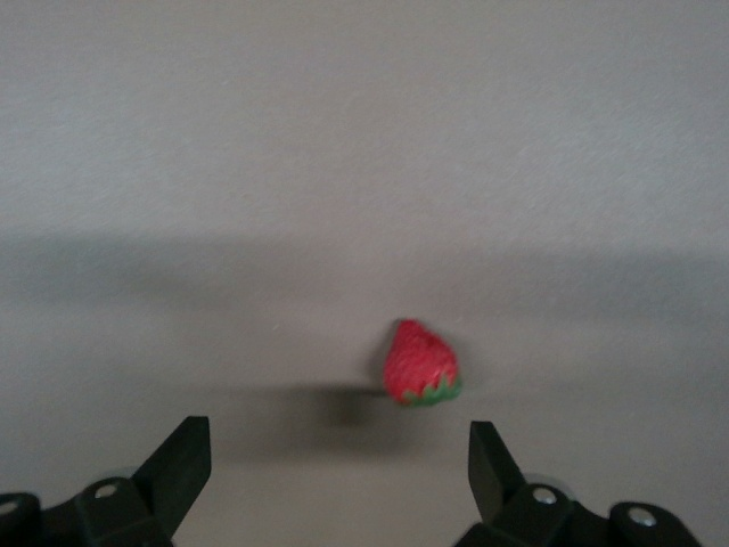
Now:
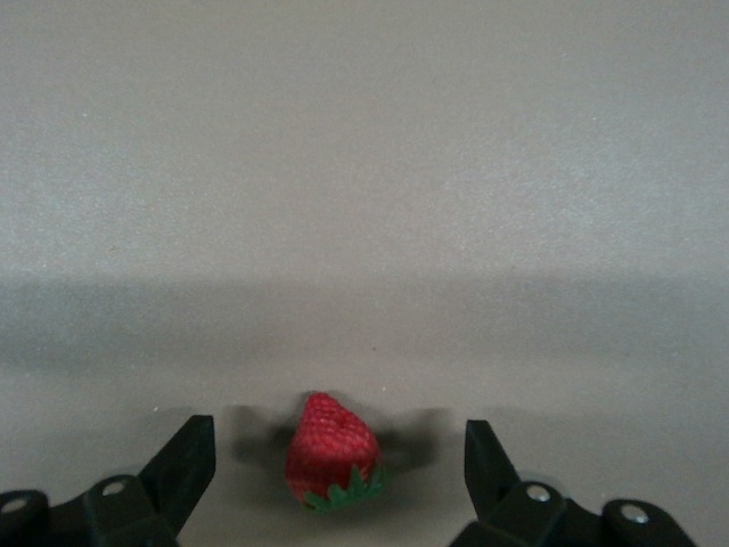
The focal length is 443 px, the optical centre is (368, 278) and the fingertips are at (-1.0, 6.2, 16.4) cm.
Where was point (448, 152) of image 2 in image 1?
[526, 122]
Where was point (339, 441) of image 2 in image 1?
[429, 355]
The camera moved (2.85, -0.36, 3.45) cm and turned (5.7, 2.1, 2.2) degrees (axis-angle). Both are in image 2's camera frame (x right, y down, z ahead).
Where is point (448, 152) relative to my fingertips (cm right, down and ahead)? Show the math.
Same point in image 1: (526, 122)
Lens distortion: small
Corrected for the turn = (526, 122) rotated by (-5.7, -2.1, -2.2) degrees = (499, 166)
Shift in x = 499 - 448 = 51 px
Pixels from centre = 499 - 368 = 131 px
Depth = (focal length * move right - pixels from centre * move ahead) / shift = (443 * 2.85 - 131 * 3.45) / 51 = (1262.55 - 451.95) / 51 = 810.6 / 51 = 15.9 cm
Right of the camera = (x - centre x) * depth / focal length = (448 - 368) * 15.9 / 443 = 2.9 cm
Down from the camera = (y - centre y) * depth / focal length = (152 - 278) * 15.9 / 443 = -4.5 cm
From the fingertips = (right, down, depth) - fingertips = (2.9, -4.5, 15.9) - (-1.0, 6.2, 16.4) = (3.9, -10.7, -0.5) cm
Between the fingers? no
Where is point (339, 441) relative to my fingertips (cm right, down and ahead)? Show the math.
Same point in image 1: (429, 355)
Lens distortion: small
Corrected for the turn = (429, 355) rotated by (-5.7, -2.1, -2.2) degrees = (418, 399)
Shift in x = 418 - 339 = 79 px
Pixels from centre = 418 - 368 = 50 px
Depth = (focal length * move right - pixels from centre * move ahead) / shift = (443 * 2.85 - 50 * 3.45) / 79 = (1262.55 - 172.5) / 79 = 1090.05 / 79 = 13.8 cm
Right of the camera = (x - centre x) * depth / focal length = (339 - 368) * 13.8 / 443 = -0.9 cm
Down from the camera = (y - centre y) * depth / focal length = (441 - 278) * 13.8 / 443 = 5.1 cm
From the fingertips = (right, down, depth) - fingertips = (-0.9, 5.1, 13.8) - (-1.0, 6.2, 16.4) = (0.1, -1.1, -2.6) cm
Between the fingers? maybe
